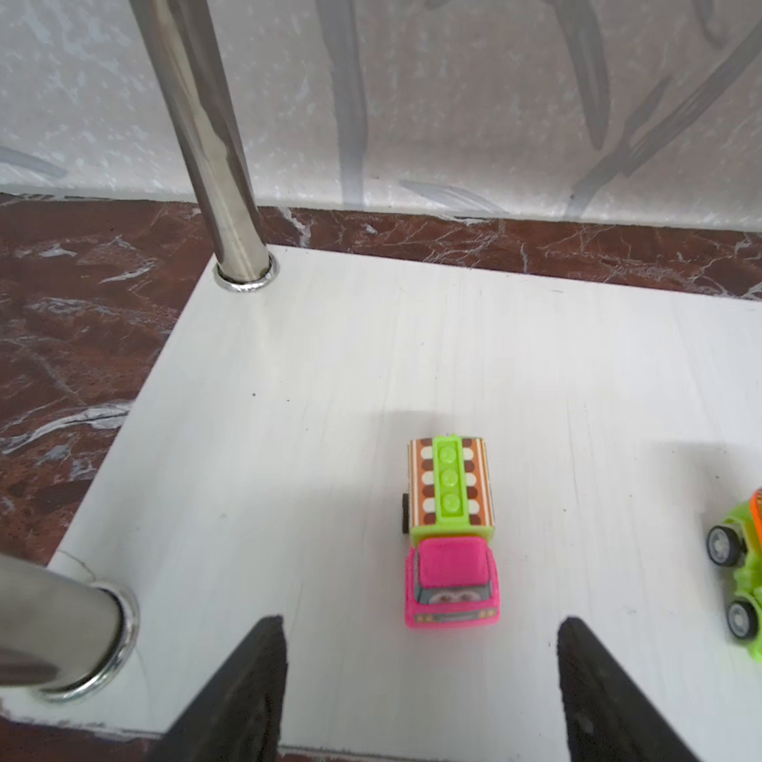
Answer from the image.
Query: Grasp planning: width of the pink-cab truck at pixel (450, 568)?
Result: 2.5 cm
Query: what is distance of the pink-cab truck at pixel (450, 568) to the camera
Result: 12.5 cm
